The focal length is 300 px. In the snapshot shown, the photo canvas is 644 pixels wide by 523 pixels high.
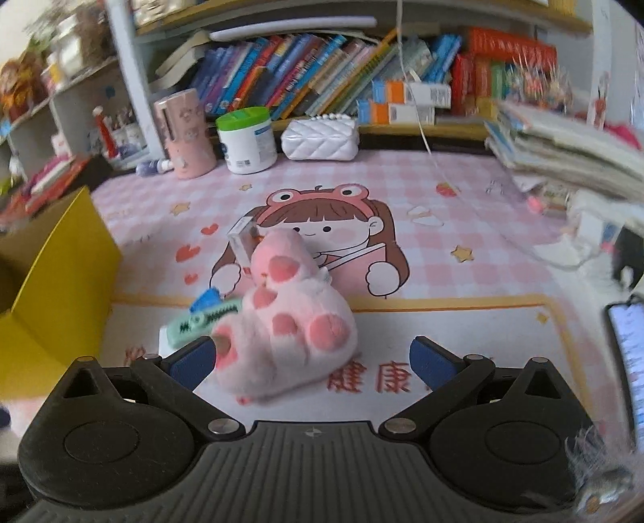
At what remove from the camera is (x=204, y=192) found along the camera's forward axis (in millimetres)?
474

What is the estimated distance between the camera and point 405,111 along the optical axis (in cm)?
48.9

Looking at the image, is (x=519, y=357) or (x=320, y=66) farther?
(x=320, y=66)

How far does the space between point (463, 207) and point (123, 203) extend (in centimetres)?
60.0

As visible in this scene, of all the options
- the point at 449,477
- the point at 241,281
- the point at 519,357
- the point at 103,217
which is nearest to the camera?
the point at 449,477

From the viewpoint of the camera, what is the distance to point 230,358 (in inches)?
6.98

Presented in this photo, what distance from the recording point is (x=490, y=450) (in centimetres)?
4.3

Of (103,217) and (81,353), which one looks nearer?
(81,353)

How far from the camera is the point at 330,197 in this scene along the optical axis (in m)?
0.410

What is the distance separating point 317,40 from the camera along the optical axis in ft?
1.515

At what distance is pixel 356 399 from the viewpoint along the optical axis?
0.206 m

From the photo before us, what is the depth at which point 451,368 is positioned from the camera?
0.092 m

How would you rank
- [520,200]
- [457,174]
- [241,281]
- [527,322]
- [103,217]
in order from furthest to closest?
[103,217]
[457,174]
[520,200]
[241,281]
[527,322]

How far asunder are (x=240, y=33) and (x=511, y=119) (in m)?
0.498

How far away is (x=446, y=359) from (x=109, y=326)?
33.5 cm

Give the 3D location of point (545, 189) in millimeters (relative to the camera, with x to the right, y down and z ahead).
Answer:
(330, -109, 317)

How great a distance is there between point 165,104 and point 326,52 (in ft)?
1.038

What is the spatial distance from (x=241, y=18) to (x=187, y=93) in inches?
9.26

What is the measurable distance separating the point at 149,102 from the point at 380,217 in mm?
541

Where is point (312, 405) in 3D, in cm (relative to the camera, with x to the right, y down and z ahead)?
(0.2, 10.3, 20.6)

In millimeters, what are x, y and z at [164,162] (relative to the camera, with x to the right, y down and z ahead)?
(-315, -224, 563)

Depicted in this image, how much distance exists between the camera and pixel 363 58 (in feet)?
1.555

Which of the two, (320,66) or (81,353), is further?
(320,66)
